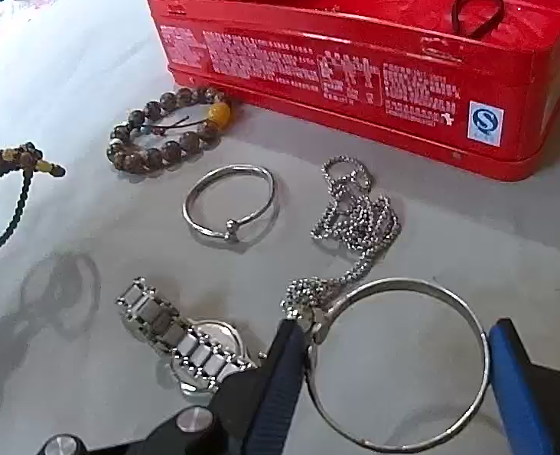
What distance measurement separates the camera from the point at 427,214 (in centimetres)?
19.1

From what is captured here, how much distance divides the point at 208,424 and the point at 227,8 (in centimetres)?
20.7

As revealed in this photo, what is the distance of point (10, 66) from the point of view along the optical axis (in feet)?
1.45

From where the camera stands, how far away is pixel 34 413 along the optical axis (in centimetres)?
17.3

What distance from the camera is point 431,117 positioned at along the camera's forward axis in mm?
194

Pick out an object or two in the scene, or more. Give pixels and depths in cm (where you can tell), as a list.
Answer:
- metal watch (182, 347): 17.1 cm
- open red tin (366, 76): 20.0 cm
- large silver ring bangle (398, 365)
- brown bead bracelet (171, 134)
- ball chain (359, 217)
- thin silver bangle (232, 203)

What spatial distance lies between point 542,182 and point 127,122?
239 millimetres

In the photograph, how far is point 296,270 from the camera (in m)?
0.19

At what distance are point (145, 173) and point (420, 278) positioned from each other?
0.520 feet

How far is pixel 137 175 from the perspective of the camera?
253 millimetres

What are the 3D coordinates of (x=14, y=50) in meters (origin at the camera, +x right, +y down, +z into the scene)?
(-0.336, -0.202, 0.476)

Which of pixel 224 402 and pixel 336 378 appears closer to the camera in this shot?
pixel 224 402

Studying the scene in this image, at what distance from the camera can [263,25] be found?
0.714ft

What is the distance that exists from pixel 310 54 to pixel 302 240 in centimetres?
8.9

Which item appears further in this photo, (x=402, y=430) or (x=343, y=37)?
(x=343, y=37)

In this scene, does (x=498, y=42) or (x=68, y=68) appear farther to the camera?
(x=68, y=68)

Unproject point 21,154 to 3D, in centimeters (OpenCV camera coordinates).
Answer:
(-12.2, -3.2, 19.3)

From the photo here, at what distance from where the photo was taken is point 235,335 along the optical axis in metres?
0.17
